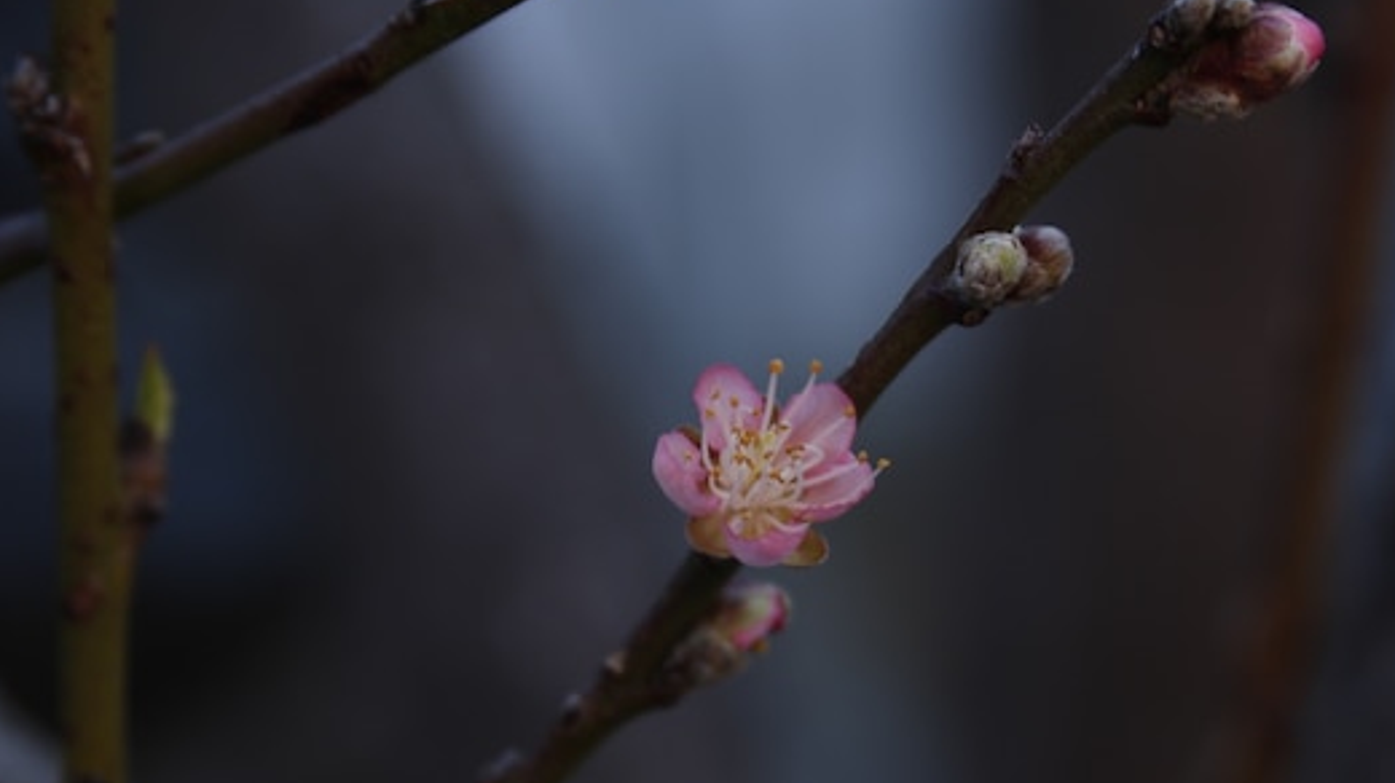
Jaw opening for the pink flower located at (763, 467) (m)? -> 0.021
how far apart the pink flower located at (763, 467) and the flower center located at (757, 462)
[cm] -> 0.2
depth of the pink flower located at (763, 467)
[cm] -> 28.3
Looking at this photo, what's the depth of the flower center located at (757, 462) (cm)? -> 28.5
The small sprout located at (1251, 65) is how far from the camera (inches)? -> 10.2
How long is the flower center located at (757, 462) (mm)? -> 16
